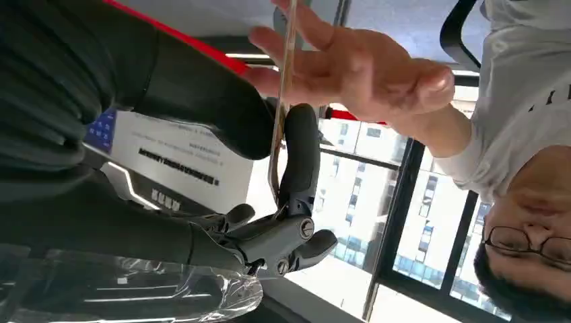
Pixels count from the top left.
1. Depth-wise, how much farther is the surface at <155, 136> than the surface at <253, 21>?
1.14 meters
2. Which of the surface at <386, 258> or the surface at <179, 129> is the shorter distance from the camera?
The surface at <386, 258>
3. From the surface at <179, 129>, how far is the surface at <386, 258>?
2.99 meters
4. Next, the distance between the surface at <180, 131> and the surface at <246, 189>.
1.34 meters
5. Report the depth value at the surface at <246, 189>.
3.18 meters
